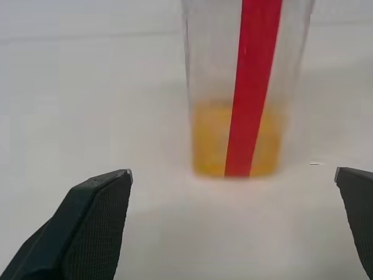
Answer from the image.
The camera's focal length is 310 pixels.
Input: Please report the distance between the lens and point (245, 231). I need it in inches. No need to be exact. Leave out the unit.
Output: 5
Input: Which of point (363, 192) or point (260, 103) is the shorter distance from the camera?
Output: point (363, 192)
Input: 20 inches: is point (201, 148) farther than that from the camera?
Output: no
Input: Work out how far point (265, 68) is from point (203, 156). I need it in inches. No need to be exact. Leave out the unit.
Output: 2
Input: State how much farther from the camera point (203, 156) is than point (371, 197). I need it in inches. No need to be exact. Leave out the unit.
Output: 3
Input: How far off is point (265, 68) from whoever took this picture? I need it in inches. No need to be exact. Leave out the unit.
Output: 5
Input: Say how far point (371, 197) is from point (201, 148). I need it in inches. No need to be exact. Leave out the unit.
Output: 4
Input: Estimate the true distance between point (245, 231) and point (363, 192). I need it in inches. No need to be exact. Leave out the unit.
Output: 2
